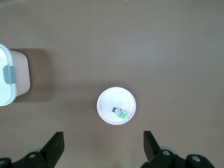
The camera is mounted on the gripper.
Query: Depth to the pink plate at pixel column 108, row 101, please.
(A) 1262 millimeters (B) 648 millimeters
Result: B
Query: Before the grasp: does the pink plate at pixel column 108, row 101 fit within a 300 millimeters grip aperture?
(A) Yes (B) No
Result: A
